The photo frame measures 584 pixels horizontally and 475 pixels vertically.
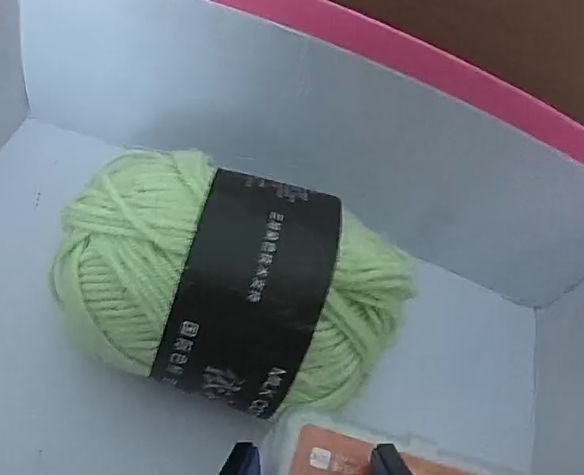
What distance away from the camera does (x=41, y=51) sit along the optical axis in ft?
0.756

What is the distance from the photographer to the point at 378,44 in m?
0.198

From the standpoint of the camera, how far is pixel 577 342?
0.243 metres

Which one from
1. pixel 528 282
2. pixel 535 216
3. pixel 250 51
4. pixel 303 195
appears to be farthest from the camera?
pixel 528 282

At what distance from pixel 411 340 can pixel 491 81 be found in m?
0.117

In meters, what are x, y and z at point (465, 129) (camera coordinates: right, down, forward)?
(0.065, -0.042, 0.214)

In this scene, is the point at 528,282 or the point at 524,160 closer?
the point at 524,160

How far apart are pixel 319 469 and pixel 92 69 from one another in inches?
7.27

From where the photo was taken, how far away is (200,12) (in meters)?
0.202

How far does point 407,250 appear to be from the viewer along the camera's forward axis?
0.277 m

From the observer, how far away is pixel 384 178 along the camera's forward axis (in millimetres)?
246

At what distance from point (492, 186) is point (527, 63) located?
8.9 centimetres

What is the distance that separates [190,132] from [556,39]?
184mm

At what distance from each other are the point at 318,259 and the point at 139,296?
0.052 metres

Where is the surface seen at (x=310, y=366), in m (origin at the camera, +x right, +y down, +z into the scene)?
(0.005, 0.038, 0.171)

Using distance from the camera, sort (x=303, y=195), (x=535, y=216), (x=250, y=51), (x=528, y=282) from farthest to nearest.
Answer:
(x=528, y=282)
(x=535, y=216)
(x=250, y=51)
(x=303, y=195)

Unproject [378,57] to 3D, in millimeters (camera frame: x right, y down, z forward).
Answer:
(30, -64, 202)

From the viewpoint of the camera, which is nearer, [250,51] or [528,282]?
[250,51]

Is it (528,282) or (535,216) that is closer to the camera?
(535,216)

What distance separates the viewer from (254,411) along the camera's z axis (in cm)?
17.7

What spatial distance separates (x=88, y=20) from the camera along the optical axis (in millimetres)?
214

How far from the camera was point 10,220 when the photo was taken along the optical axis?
9.15 inches

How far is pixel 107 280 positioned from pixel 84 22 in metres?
0.117
